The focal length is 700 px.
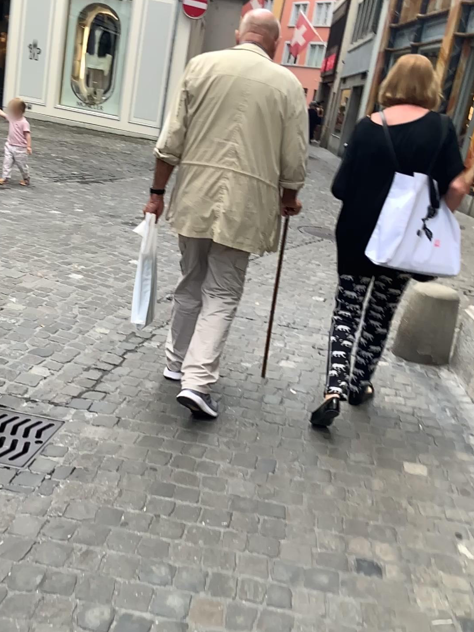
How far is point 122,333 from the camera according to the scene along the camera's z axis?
3802mm

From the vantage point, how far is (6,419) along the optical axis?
9.00 ft

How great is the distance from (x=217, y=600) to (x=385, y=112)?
194 cm

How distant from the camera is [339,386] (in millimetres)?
2967

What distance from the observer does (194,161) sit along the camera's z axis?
2790mm

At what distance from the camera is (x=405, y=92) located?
280 cm

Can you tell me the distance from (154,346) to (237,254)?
0.91m

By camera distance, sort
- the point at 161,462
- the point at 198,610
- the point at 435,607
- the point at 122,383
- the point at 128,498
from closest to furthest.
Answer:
1. the point at 198,610
2. the point at 435,607
3. the point at 128,498
4. the point at 161,462
5. the point at 122,383

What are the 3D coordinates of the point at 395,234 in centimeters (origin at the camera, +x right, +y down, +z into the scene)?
(62, -32, 273)

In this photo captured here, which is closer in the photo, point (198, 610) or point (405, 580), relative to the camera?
point (198, 610)

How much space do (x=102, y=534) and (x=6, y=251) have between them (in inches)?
119

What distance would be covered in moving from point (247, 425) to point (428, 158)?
52.1 inches

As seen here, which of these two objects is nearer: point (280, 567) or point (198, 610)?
point (198, 610)

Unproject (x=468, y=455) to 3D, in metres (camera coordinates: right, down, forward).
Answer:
(0.98, 0.59, 2.99)

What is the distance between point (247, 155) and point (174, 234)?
0.46 metres

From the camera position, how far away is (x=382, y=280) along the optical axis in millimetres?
3039

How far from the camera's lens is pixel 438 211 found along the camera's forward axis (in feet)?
9.35

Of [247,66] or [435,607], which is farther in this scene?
[247,66]

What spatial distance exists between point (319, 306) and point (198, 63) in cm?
242

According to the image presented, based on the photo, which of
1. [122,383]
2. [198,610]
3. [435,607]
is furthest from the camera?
[122,383]

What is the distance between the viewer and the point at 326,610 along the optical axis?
1957mm

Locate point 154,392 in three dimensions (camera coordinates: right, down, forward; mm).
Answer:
(-370, 346, 3168)

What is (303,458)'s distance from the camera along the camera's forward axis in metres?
2.77
